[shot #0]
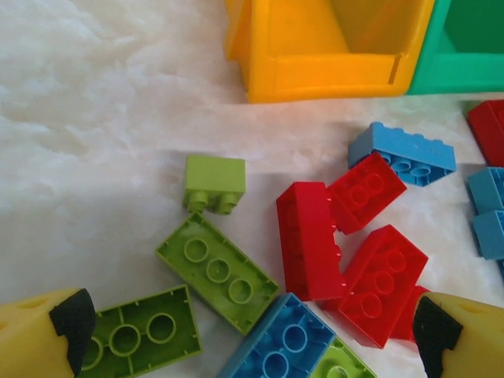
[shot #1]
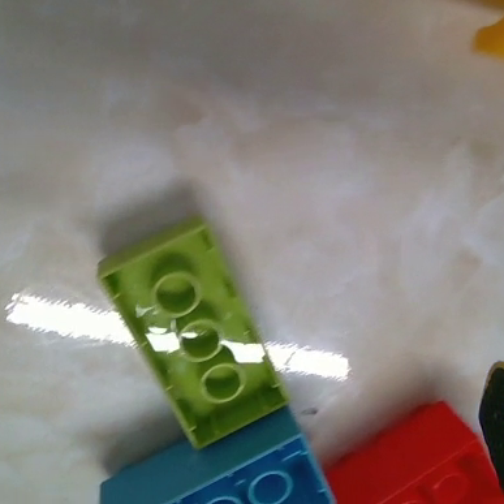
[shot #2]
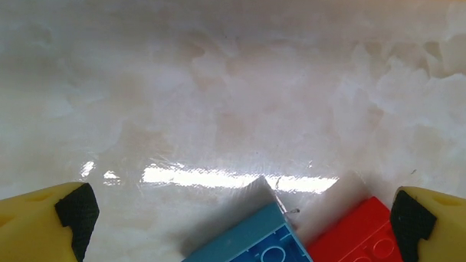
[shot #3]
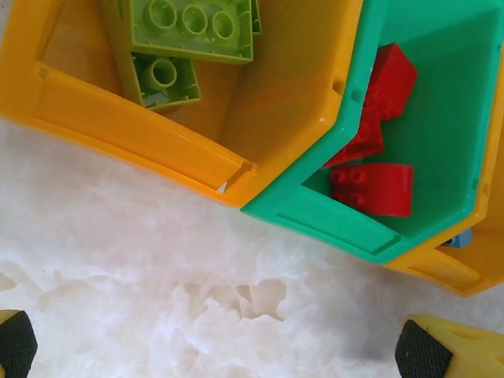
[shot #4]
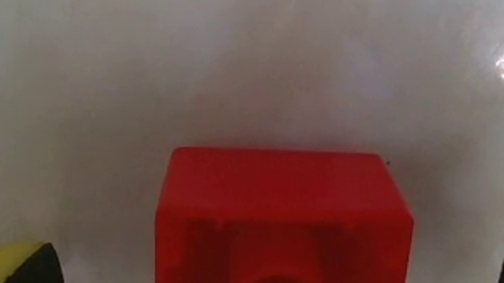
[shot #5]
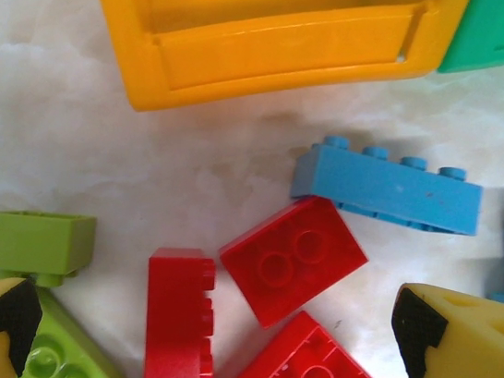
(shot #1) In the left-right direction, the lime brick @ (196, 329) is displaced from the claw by 9 mm left.
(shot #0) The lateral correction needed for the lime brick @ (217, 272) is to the left.
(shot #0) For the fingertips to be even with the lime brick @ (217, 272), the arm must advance 69 mm.
